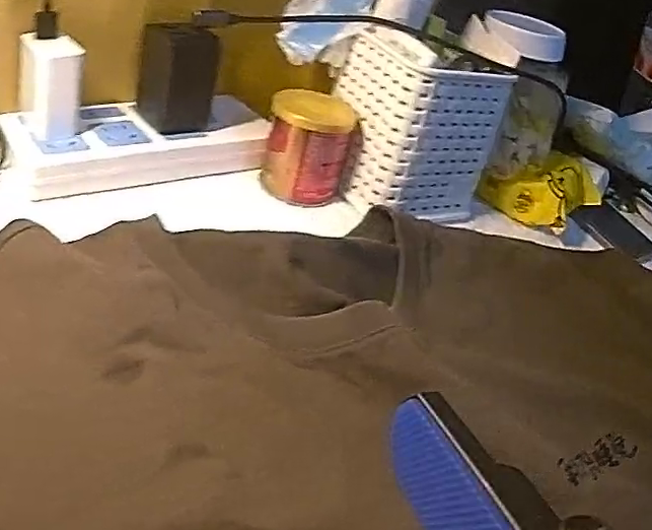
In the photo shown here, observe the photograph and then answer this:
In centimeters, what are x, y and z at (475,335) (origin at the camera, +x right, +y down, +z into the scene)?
(8.7, 4.0, 35.0)

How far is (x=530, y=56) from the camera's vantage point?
413 millimetres

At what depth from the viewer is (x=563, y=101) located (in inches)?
17.28

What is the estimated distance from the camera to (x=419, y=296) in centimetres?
36.2

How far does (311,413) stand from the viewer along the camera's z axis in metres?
0.272

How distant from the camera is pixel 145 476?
0.219 metres

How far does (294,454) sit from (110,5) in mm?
287

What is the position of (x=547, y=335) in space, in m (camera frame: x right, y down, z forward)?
(0.136, 0.043, 0.362)

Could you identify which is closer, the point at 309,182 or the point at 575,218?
the point at 309,182

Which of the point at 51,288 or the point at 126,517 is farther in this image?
the point at 51,288

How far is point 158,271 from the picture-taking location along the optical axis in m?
0.302

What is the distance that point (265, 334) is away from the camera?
299mm

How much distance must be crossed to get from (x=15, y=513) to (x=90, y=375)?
0.073 meters

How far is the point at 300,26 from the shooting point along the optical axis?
0.407 m

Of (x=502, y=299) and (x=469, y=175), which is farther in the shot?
(x=469, y=175)

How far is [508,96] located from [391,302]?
0.175m

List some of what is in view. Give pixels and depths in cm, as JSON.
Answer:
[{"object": "red can", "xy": [305, 147], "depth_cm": 39.6}, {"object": "brown T-shirt", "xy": [136, 461], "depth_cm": 22.3}, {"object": "white basket", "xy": [424, 126], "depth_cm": 38.5}, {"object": "power strip", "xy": [136, 147], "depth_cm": 36.8}]

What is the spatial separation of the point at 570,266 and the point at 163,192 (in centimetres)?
28.4
